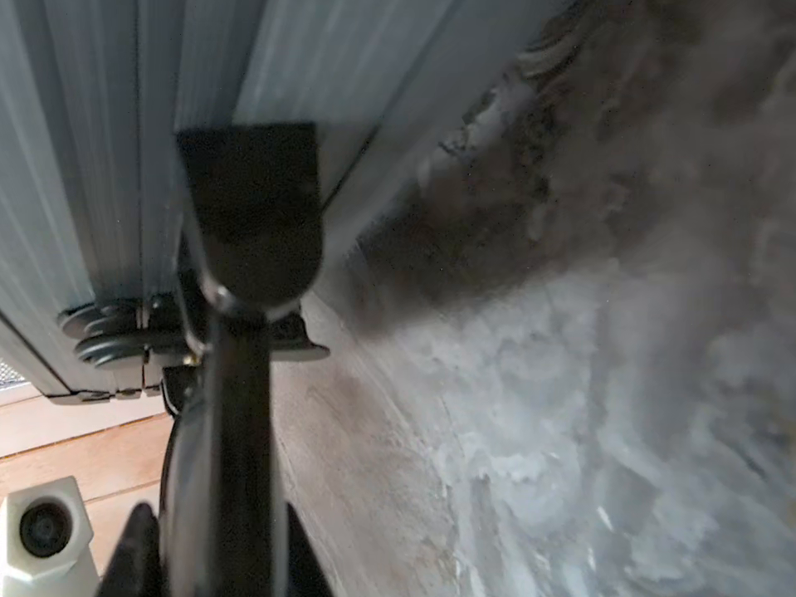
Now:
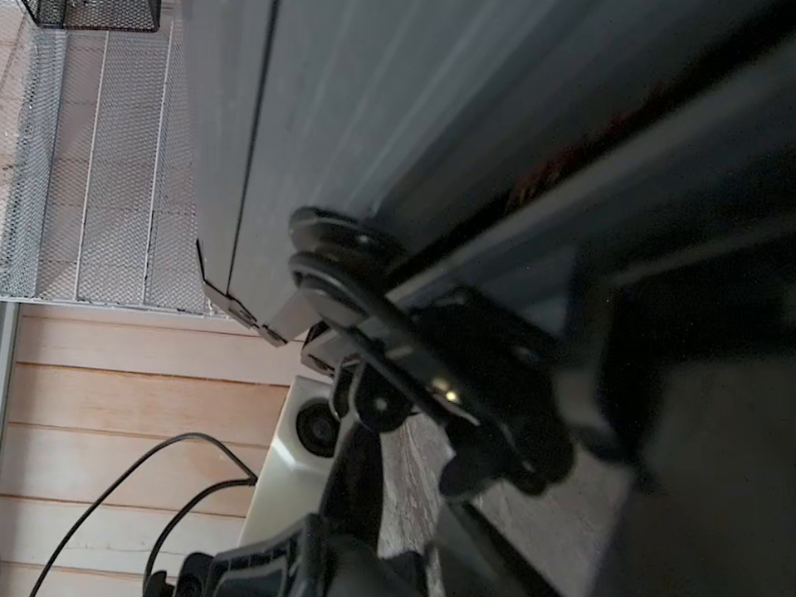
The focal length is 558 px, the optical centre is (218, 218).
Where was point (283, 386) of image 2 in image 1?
[133, 422]
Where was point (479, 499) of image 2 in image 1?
moved
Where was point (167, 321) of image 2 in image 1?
out of view
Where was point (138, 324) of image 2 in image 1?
out of view
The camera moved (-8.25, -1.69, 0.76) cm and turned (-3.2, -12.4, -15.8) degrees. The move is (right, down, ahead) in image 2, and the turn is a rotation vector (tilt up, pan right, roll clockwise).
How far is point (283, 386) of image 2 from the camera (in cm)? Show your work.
Match in image 1: (133, 422)
Lens distortion: small, but non-square pixels can throw off triangulation
Depth by eye ≈ 63.4 cm
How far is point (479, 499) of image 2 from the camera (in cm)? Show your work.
Match in image 1: it moved, so can't triangulate
Depth by eye ≈ 9.6 cm
